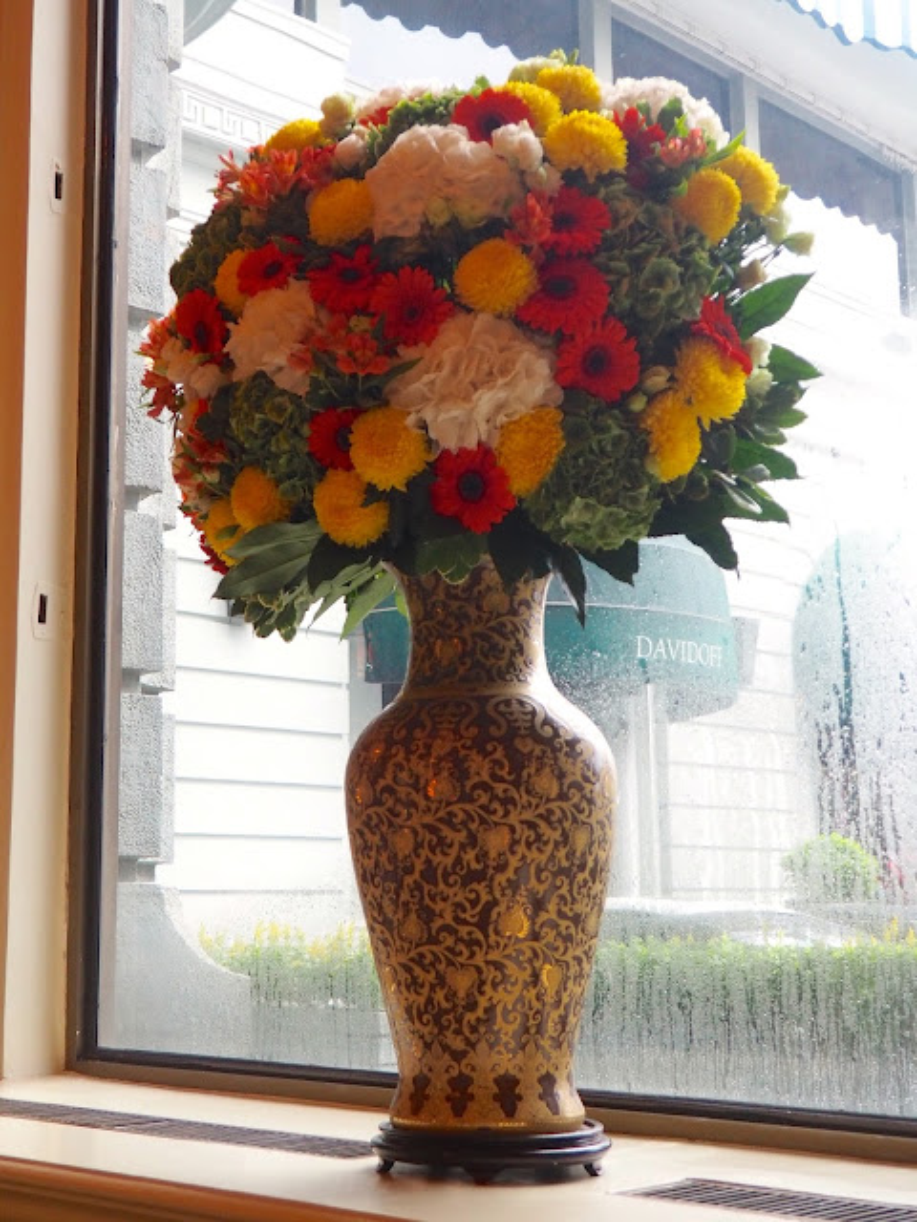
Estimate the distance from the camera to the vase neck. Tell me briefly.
Approximately 2.66 m.
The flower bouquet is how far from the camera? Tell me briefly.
Estimated at 2.52 m.
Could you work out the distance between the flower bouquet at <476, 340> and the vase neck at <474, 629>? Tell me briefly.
The distance is about 0.33 m.
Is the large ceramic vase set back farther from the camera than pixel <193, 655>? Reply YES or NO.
NO
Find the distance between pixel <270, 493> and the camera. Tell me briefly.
Close to 2.62 m.
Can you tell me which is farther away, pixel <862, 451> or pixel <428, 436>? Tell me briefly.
Pixel <862, 451> is further.
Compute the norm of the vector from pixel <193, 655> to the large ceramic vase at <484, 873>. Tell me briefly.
Just about 1.40 m.
